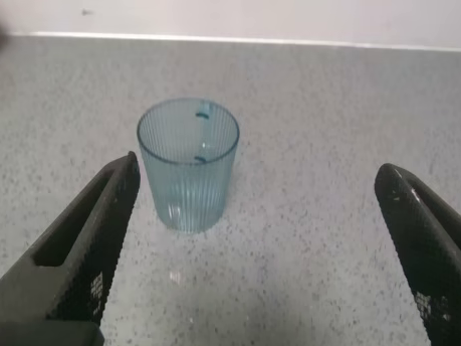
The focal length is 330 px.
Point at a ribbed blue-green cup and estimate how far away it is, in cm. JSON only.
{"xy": [187, 129], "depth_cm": 31.5}
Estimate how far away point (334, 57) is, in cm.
59.7
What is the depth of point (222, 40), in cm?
60.3
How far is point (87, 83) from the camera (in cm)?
48.1
